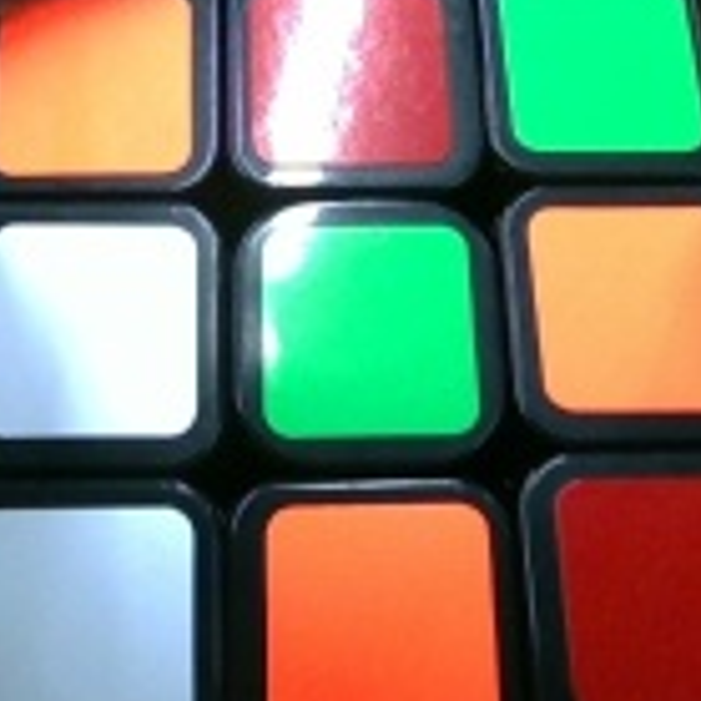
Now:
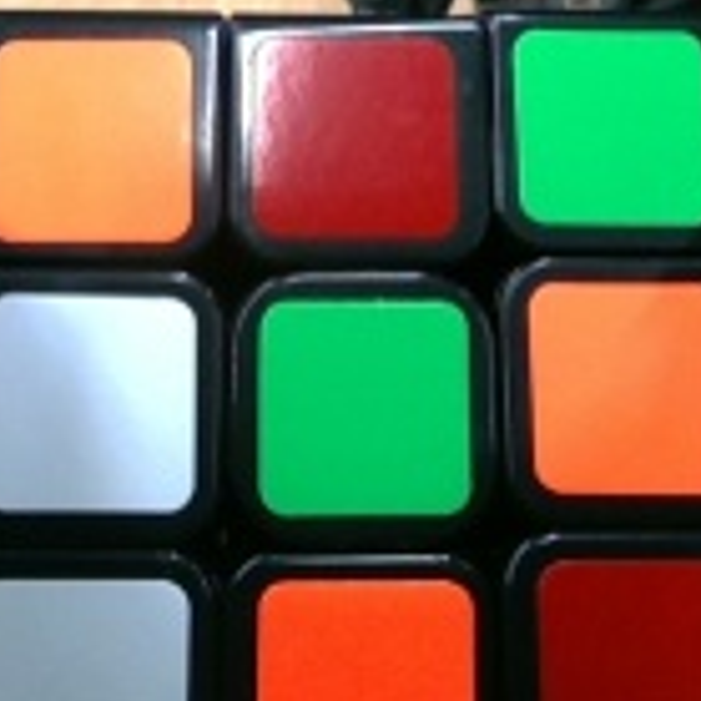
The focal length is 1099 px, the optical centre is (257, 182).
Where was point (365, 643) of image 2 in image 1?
moved
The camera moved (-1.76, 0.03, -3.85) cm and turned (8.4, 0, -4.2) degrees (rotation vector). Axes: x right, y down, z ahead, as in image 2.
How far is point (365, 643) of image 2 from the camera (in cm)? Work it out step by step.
Same point in image 1: it moved, so can't triangulate
Depth ≈ 7.6 cm
